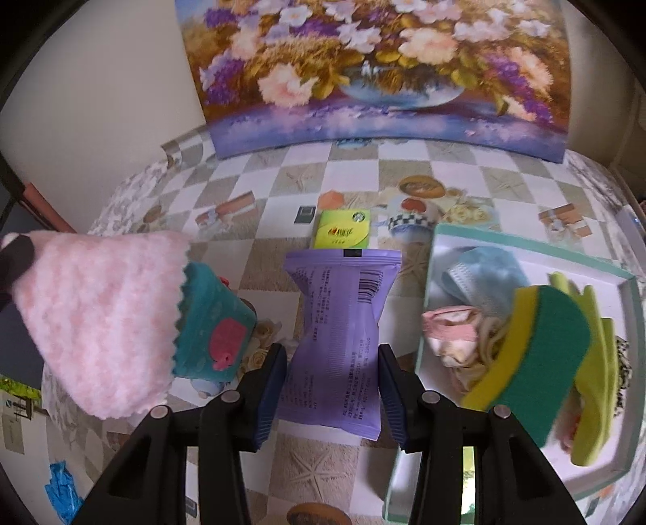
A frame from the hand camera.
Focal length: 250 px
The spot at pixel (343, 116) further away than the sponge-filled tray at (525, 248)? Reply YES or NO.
YES
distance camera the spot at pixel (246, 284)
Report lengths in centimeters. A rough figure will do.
24
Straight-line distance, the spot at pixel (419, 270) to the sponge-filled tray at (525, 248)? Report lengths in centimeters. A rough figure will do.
11
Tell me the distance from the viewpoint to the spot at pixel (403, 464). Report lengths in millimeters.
141
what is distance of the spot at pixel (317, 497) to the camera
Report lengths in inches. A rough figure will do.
6
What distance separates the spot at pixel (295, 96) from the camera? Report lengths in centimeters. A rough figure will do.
28
